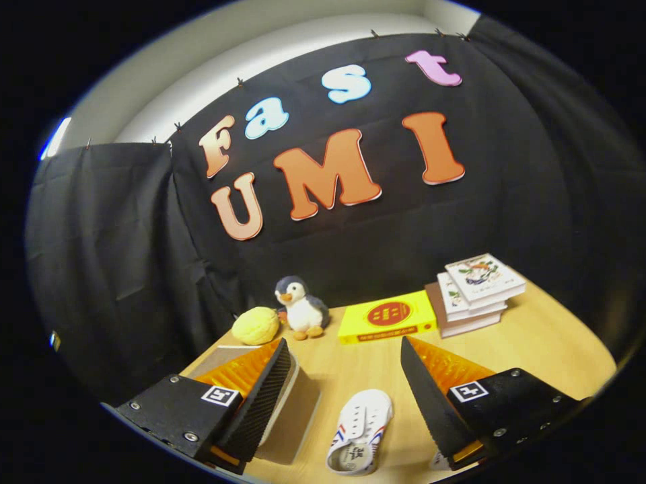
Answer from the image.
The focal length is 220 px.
Given the flat yellow box at (x=387, y=316) and the penguin toy at (x=302, y=309), return the one farther from the camera. Use a full sentence. Between the flat yellow box at (x=387, y=316) and the penguin toy at (x=302, y=309), the one lying at greater depth is the penguin toy.
Who's farther from the camera here, the grey-brown storage box at (x=299, y=411) or the yellow round plush at (x=256, y=325)? Use a full sentence. In this photo, of the grey-brown storage box at (x=299, y=411) and the yellow round plush at (x=256, y=325), the more distant one is the yellow round plush.
Is point (x=510, y=349) or point (x=201, y=219) the nearer one? Use a full sentence. In the comparison between point (x=510, y=349) and point (x=201, y=219), the closer to the camera is point (x=510, y=349).
checking depth order, point (x=423, y=230) or point (x=280, y=263) nearer the camera? Use a full sentence. Looking at point (x=423, y=230) and point (x=280, y=263), what sits nearer the lens is point (x=423, y=230).
Can you tell how far point (x=228, y=380) is from the camera, in metres? No need to be exact. Use a full sentence. The distance between the lens and point (x=228, y=380) is 0.08 m.
Would you say point (x=375, y=296) is behind point (x=408, y=310), depth-wise, from the camera's view? Yes
how far between the flat yellow box at (x=387, y=316) and the yellow round plush at (x=256, y=325)
In metres, please. No need to be exact. Use a full sentence. The segment joining the flat yellow box at (x=387, y=316) and the yellow round plush at (x=256, y=325) has a length of 0.41 m.
